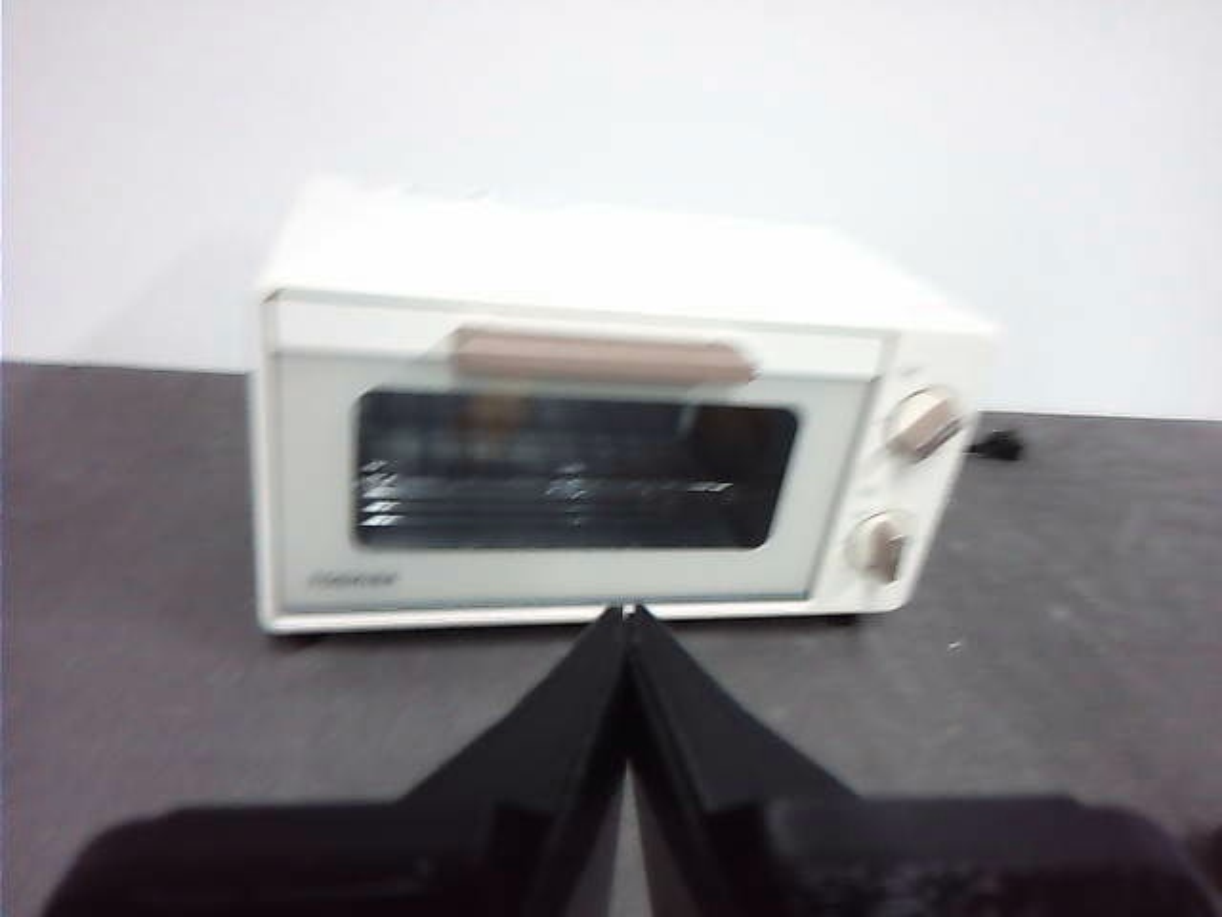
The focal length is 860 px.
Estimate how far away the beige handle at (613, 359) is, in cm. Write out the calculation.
Actual size ≈ 13.0 cm
Opposite edges: (453, 349), (752, 368)
Size in pixels = sqrt((752 - 453)^2 + (368 - 349)^2) = 300 px
Depth = focal length * actual size / size in pixels = 860 * 13.0 / 300 = 37.3 cm
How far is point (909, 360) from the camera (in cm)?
43.6
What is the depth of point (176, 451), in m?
0.625
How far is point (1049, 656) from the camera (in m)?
0.555
